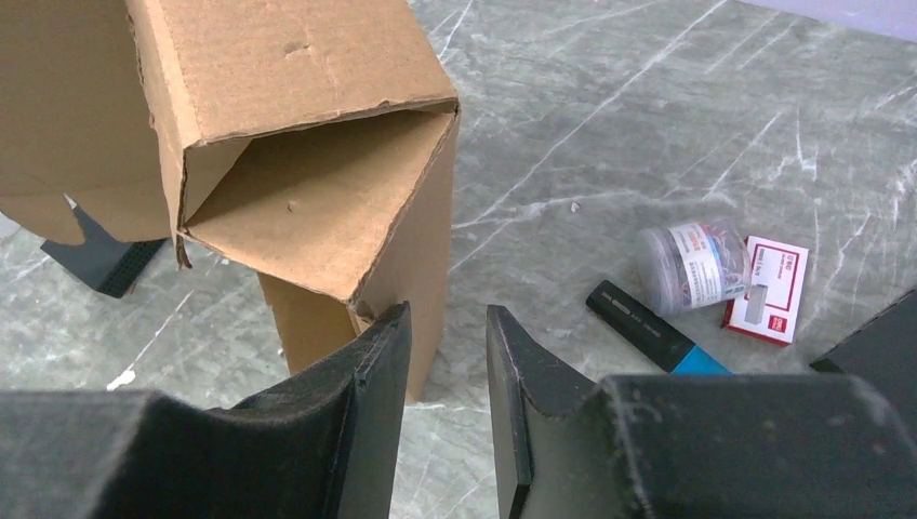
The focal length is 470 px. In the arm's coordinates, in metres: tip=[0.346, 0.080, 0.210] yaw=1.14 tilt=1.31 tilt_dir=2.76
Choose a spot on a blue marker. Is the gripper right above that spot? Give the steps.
Blue marker: at (641, 327)
Going straight down, the gripper lands at: (448, 316)
Offset right in the image ≈ 0.086 m
Offset up in the image ≈ 0.044 m (measured in the arm's xy plane; from this camera angle, the point appears below the landing spot)
Image right, in the arm's axes = (cos(yaw), sin(yaw)) = (cos(1.14), sin(1.14)) = (0.418, 0.909)
Image up, in the arm's axes = (-sin(yaw), cos(yaw)) = (-0.909, 0.418)
Move = offset right * image right + offset up * image up = 0.086 * (0.418, 0.909) + 0.044 * (-0.909, 0.418) = (-0.004, 0.097) m
New position = tip + move = (0.346, 0.080) + (-0.004, 0.097) = (0.342, 0.177) m
Length of the move = sqrt((-0.004)^2 + 0.097^2) = 0.097 m
Lined up (within 0.02 m)? 0.097 >= 0.02, so no
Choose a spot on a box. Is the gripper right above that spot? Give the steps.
Box: at (762, 314)
Going straight down, the gripper lands at: (448, 316)
Offset right in the image ≈ 0.164 m
Offset up in the image ≈ 0.049 m
Image right, in the arm's axes = (cos(yaw), sin(yaw)) = (cos(1.14), sin(1.14)) = (0.418, 0.909)
Image up, in the arm's axes = (-sin(yaw), cos(yaw)) = (-0.909, 0.418)
Move = offset right * image right + offset up * image up = 0.164 * (0.418, 0.909) + 0.049 * (-0.909, 0.418) = (0.024, 0.170) m
New position = tip + move = (0.346, 0.080) + (0.024, 0.170) = (0.370, 0.250) m
Length of the move = sqrt(0.024^2 + 0.170^2) = 0.172 m
Lined up (within 0.02 m)? 0.172 >= 0.02, so no
